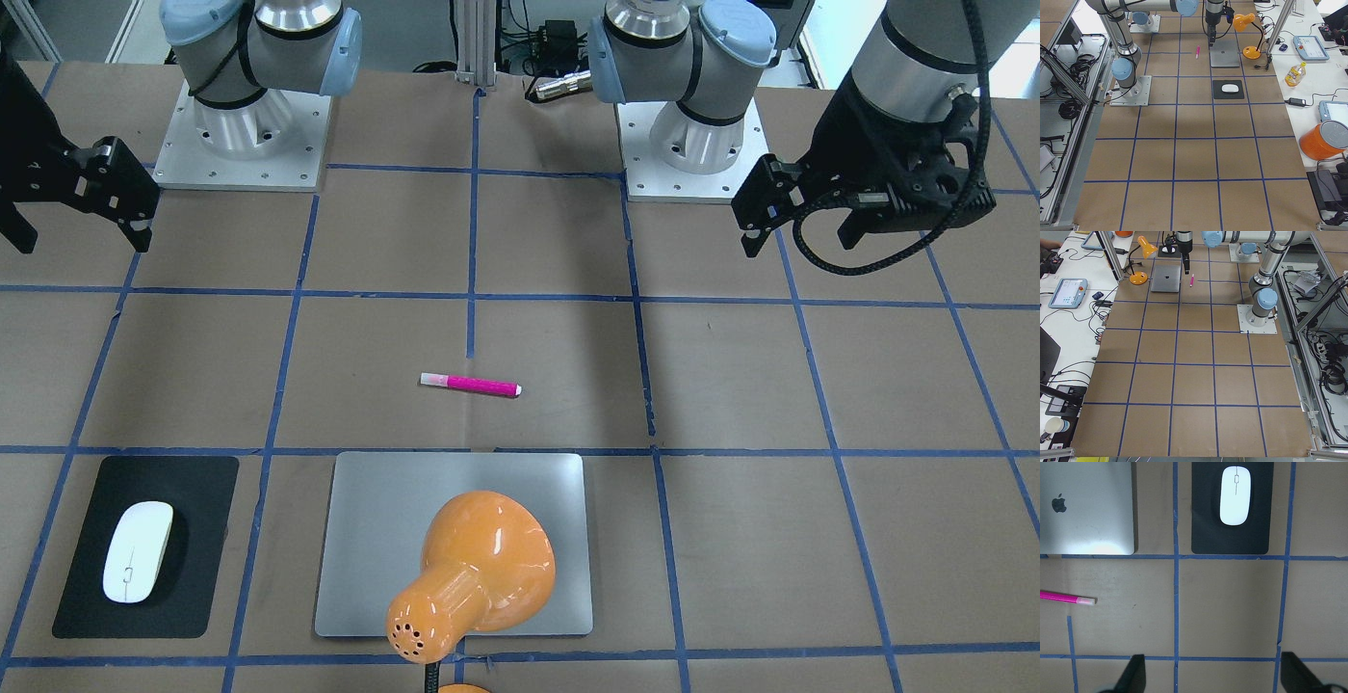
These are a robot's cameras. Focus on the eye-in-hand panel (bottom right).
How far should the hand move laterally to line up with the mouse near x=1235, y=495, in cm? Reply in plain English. The sideways correction needed to align the end effector with the mouse near x=1235, y=495 is 6.7 cm right.
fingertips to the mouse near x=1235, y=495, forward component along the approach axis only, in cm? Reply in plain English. Depth-wise, along the approach, the mouse near x=1235, y=495 lies in front of the fingers by 30.5 cm.
